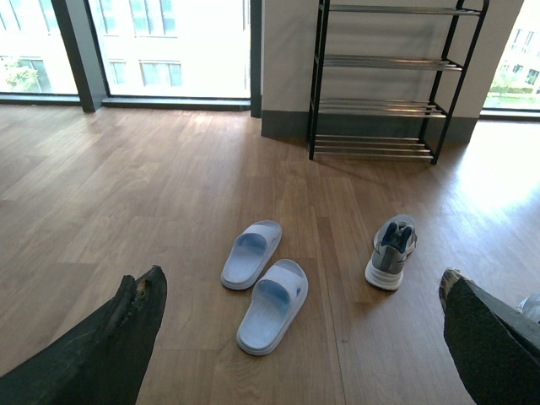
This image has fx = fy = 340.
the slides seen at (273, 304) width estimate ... 0.097 m
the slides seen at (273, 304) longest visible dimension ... 0.212 m
